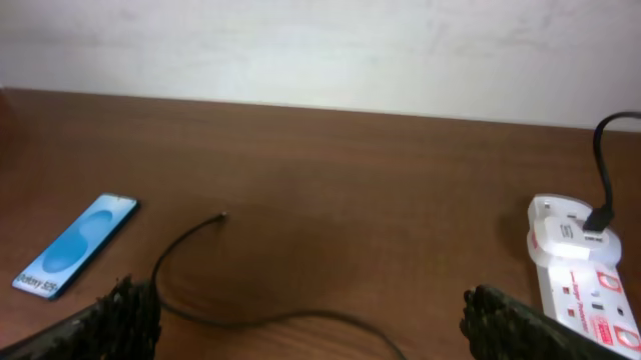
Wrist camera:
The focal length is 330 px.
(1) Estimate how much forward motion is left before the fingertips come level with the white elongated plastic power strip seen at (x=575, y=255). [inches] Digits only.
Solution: 6.9
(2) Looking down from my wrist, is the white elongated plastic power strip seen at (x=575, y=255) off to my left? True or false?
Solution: false
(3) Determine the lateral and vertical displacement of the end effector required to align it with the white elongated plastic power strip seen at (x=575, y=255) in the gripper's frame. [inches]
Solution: right: 9.5, then down: 4.7
